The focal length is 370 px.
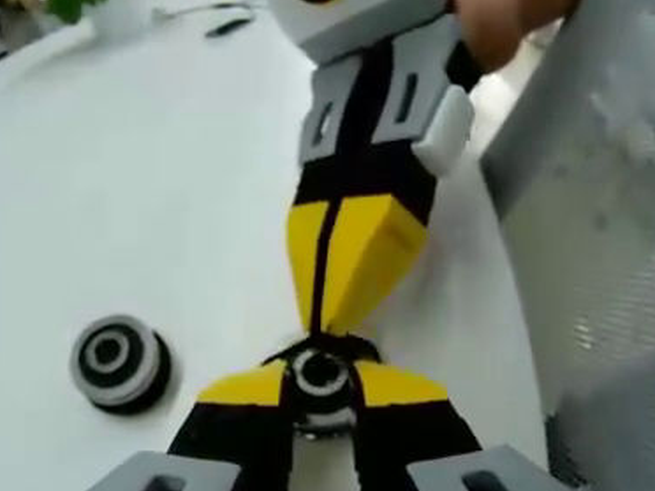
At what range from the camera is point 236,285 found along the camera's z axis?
0.180 metres

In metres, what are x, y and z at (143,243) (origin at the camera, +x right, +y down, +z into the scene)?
(-0.106, 0.001, 0.198)

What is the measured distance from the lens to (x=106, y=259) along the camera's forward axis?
0.619ft

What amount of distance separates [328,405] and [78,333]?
127mm

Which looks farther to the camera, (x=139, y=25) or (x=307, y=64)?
(x=139, y=25)

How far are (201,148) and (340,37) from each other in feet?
0.512

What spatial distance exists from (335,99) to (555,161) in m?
0.154

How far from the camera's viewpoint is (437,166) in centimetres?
12.6

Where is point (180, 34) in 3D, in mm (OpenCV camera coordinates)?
(-268, -377, 562)

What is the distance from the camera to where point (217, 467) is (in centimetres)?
6.1

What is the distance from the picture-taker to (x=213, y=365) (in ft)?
0.490

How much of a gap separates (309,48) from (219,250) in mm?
115

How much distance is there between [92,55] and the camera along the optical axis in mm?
527

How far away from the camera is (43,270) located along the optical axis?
179 mm

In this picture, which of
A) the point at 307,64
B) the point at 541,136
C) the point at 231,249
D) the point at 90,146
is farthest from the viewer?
the point at 307,64

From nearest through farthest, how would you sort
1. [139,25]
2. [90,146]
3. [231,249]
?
[231,249], [90,146], [139,25]

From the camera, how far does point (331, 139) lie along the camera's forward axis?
152 millimetres

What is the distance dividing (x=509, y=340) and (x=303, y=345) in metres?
0.094

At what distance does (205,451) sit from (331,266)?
0.240 feet

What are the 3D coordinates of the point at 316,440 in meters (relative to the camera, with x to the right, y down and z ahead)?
(-0.004, 0.075, 0.129)

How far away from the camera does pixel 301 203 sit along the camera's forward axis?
14.8 centimetres

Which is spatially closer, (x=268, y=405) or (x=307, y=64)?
(x=268, y=405)

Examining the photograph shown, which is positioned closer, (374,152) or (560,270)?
(374,152)
